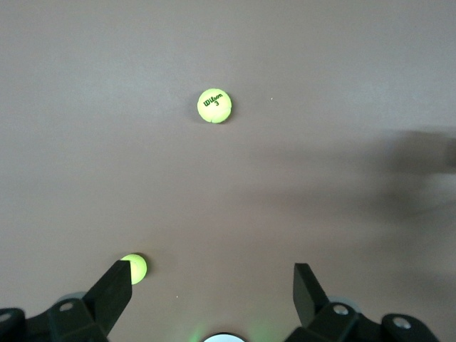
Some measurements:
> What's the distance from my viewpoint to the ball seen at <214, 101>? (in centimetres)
Close to 53.7cm.
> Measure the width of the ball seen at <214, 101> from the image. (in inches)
Looks like 2.6in.
